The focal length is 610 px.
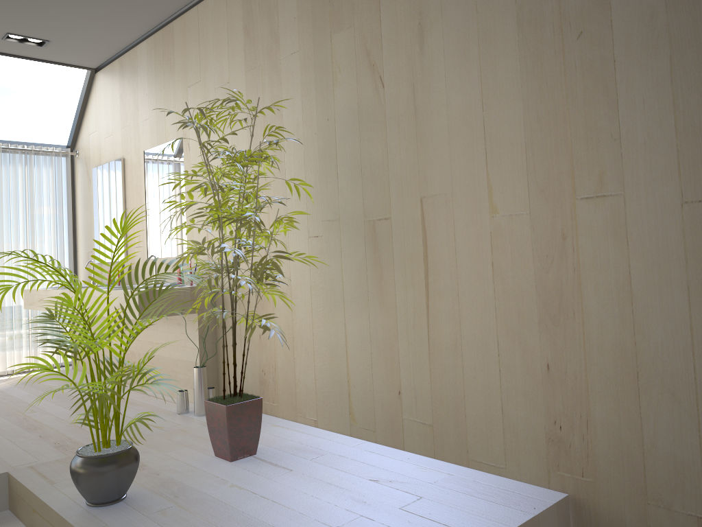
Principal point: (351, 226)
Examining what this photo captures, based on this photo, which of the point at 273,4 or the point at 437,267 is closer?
the point at 437,267

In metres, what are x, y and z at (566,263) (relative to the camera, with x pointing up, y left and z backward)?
(-0.14, -0.80, -2.25)

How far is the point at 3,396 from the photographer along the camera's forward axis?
15.0 feet

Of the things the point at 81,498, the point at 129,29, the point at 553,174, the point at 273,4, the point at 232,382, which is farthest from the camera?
the point at 129,29

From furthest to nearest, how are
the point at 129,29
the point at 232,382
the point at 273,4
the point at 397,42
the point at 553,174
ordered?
the point at 129,29 > the point at 232,382 > the point at 273,4 > the point at 397,42 > the point at 553,174

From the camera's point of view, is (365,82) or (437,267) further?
(365,82)

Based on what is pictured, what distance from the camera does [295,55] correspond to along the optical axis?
342cm

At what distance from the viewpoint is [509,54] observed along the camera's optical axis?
2418mm

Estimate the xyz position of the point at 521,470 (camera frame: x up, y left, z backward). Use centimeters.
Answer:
(-96, -67, -239)

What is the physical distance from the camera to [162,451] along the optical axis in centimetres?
300

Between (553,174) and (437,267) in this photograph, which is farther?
(437,267)

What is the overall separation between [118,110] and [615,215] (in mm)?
4358

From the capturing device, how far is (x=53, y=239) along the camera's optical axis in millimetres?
5753

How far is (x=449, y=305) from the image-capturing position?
264 cm

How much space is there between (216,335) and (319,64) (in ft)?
6.30

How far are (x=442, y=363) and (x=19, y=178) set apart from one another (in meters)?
4.67

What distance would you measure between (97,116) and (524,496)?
4.90 meters

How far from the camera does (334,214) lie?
125 inches

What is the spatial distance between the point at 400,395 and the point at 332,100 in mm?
1531

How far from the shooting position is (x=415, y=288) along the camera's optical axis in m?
2.78

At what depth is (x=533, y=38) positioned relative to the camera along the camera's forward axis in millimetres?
2344

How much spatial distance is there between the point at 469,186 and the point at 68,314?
5.44 ft

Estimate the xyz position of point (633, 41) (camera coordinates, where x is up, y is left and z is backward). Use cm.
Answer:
(63, -96, -207)
